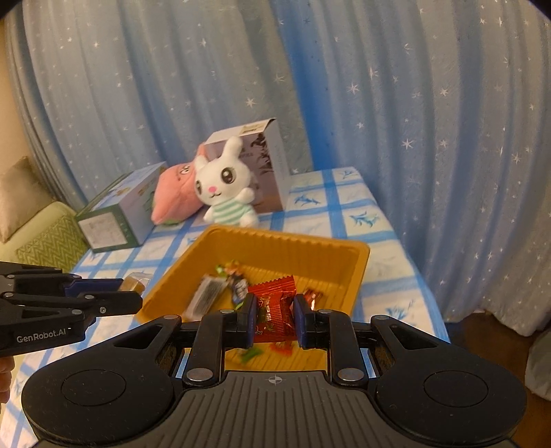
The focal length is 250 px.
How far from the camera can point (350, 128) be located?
621 mm

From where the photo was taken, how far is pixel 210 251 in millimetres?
431

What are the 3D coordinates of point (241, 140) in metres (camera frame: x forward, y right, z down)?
(0.466, -0.061, -0.186)

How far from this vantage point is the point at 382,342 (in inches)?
2.88

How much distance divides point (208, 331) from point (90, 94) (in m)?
1.20

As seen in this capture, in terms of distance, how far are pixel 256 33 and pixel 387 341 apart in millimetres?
676

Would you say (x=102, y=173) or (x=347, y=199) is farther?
(x=102, y=173)

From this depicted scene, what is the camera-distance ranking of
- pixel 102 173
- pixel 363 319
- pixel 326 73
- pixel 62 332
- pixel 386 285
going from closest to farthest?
1. pixel 62 332
2. pixel 363 319
3. pixel 386 285
4. pixel 326 73
5. pixel 102 173

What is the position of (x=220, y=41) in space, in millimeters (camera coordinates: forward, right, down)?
(494, -132, -489)

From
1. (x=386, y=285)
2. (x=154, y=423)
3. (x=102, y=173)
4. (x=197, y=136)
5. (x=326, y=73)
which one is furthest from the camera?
(x=102, y=173)

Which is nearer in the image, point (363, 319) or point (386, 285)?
point (363, 319)

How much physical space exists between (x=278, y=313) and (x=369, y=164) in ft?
2.05

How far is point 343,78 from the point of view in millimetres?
541

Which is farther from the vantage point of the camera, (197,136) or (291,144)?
(197,136)

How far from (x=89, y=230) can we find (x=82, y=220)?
0.04 metres

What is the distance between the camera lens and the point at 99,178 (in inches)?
42.80

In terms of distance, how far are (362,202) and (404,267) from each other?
201 millimetres

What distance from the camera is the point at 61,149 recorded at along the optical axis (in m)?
0.99

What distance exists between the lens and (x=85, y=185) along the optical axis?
1.13 meters

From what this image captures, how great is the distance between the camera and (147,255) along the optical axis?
548mm

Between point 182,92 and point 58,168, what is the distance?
1.04 metres

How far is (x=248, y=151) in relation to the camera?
489 mm

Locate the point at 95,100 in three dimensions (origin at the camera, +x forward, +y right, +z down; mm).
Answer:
(765, -738, -572)
